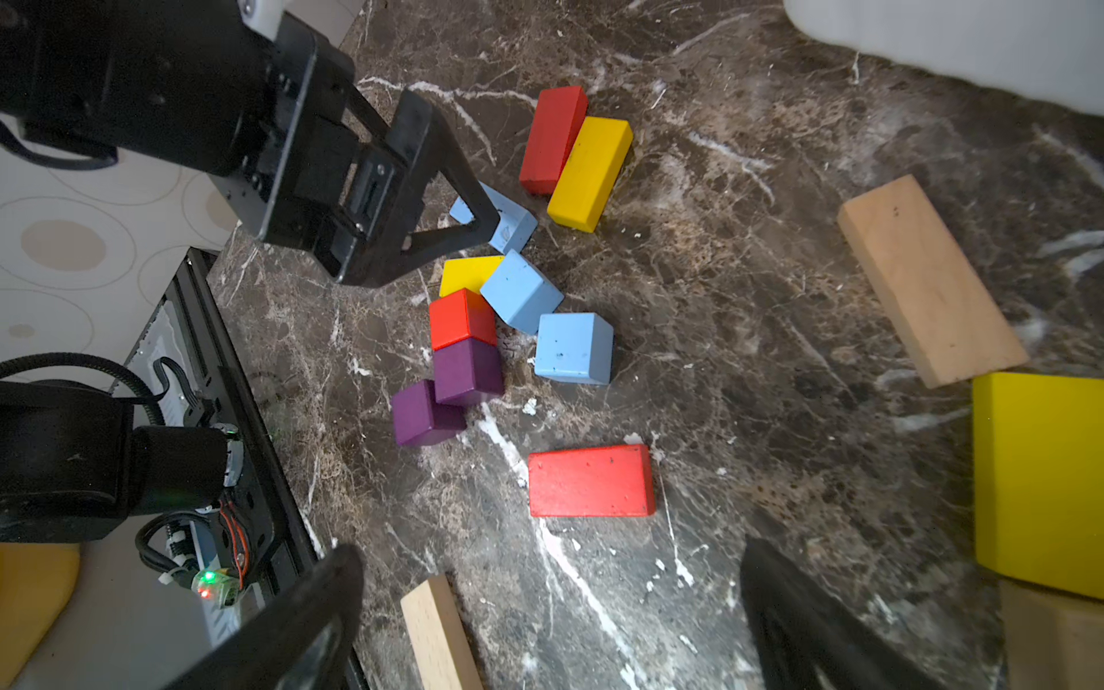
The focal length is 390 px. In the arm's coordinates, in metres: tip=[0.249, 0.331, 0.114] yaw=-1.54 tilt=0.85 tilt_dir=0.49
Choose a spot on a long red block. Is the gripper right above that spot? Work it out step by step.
Long red block: pixel (595, 482)
Where the gripper would land: (642, 518)
Error right in the image ≈ -0.022 m
Error up in the image ≈ 0.013 m
Image right, in the arm's axes = (cos(yaw), sin(yaw)) = (cos(-1.54), sin(-1.54)) = (0.031, -1.000)
Image up, in the arm's axes = (-sin(yaw), cos(yaw)) = (1.000, 0.031)
Move = error right · image right + error up · image up = -0.022 · (0.031, -1.000) + 0.013 · (1.000, 0.031) = (0.012, 0.022) m
New position = tip + move = (0.249, 0.331) + (0.012, 0.022) = (0.261, 0.353) m
Distance to move = √(0.012² + 0.022²) = 0.025 m
Lined up (within 0.02 m)? 0.025 ≥ 0.02, so no
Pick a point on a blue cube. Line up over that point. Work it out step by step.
Blue cube: pixel (577, 336)
Where the gripper would land: (642, 518)
Error right in the image ≈ -0.024 m
Error up in the image ≈ 0.076 m
Image right, in the arm's axes = (cos(yaw), sin(yaw)) = (cos(-1.54), sin(-1.54)) = (0.031, -1.000)
Image up, in the arm's axes = (-sin(yaw), cos(yaw)) = (1.000, 0.031)
Move = error right · image right + error up · image up = -0.024 · (0.031, -1.000) + 0.076 · (1.000, 0.031) = (0.075, 0.026) m
New position = tip + move = (0.249, 0.331) + (0.075, 0.026) = (0.324, 0.357) m
Distance to move = √(0.075² + 0.026²) = 0.079 m
Lined up to begin with (within 0.02 m)? 0.079 ≥ 0.02, so no
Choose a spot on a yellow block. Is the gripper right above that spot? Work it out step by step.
Yellow block: pixel (604, 140)
Where the gripper would land: (642, 518)
Error right in the image ≈ -0.011 m
Error up in the image ≈ 0.187 m
Image right, in the arm's axes = (cos(yaw), sin(yaw)) = (cos(-1.54), sin(-1.54)) = (0.031, -1.000)
Image up, in the arm's axes = (-sin(yaw), cos(yaw)) = (1.000, 0.031)
Move = error right · image right + error up · image up = -0.011 · (0.031, -1.000) + 0.187 · (1.000, 0.031) = (0.187, 0.017) m
New position = tip + move = (0.249, 0.331) + (0.187, 0.017) = (0.436, 0.348) m
Distance to move = √(0.187² + 0.017²) = 0.188 m
Lined up (within 0.02 m)? 0.188 ≥ 0.02, so no
